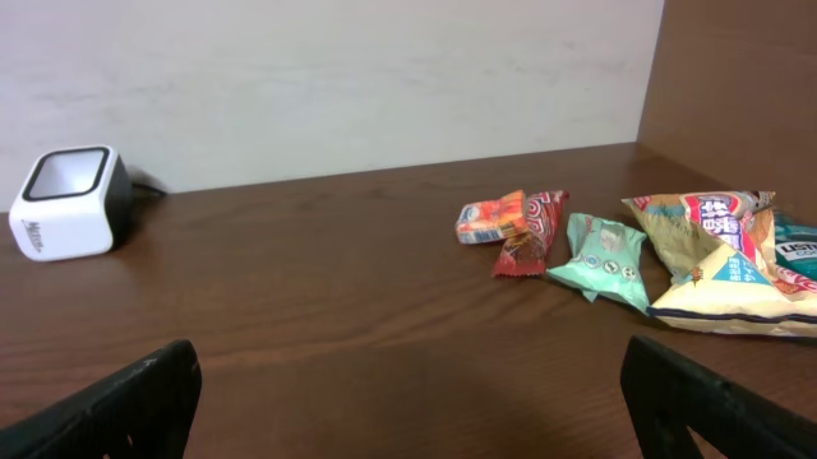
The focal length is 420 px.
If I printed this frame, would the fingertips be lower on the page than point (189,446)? No
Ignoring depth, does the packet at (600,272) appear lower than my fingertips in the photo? No
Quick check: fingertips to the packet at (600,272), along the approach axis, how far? 0.237 meters
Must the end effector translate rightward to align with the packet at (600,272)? Yes
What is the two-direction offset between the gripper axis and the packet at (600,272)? Right: 0.167 meters / down: 0.111 meters
